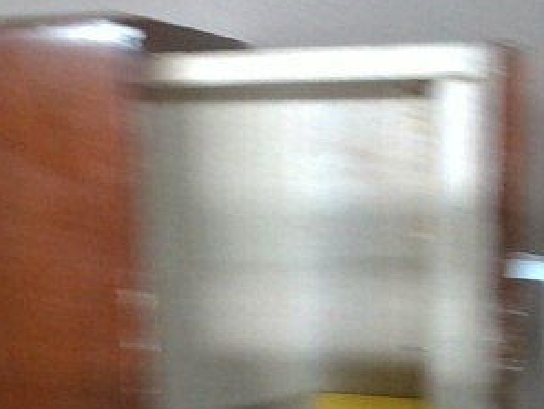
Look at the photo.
Seen from the camera, of point (81, 347) and point (333, 44) the further one is point (333, 44).
Relative to the camera, point (533, 395) sits at a depth of 432 millimeters.
Ranking point (491, 13) and point (468, 75) by depth, the farther comes out as point (491, 13).
From the lens, point (196, 216) is about 291 millimeters away.
